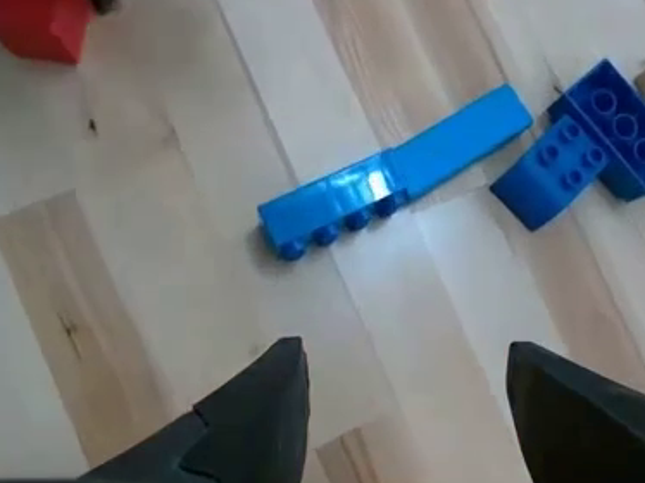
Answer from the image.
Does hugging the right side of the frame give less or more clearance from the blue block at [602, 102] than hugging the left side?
Less
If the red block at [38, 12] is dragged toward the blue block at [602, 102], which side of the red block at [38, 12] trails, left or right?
Left
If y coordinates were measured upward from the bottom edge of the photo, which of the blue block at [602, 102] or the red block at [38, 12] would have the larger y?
The red block
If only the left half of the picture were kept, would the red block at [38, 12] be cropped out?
No
